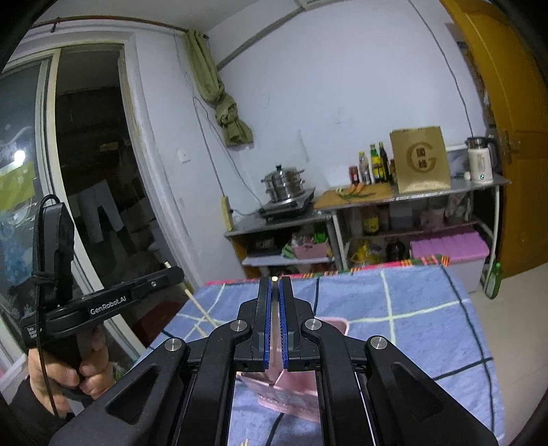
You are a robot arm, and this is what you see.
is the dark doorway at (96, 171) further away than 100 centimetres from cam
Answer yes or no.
Yes.
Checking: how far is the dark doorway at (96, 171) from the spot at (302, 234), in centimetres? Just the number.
277.6
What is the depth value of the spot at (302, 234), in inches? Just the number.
50.5
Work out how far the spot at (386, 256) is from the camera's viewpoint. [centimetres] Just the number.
138.7
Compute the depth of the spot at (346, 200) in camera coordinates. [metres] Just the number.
1.062
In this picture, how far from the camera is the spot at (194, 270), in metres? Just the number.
1.257
